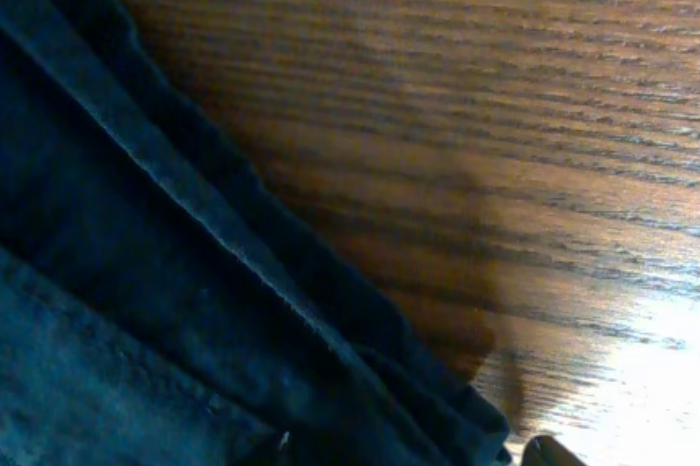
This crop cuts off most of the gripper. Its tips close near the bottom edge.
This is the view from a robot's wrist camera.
alignment offset from the tool axis to the navy cloth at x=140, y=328 (cm; count left and up as positive):
(5, 2)
the navy cloth forward offset from the fingertips along the gripper's axis (cm):
2
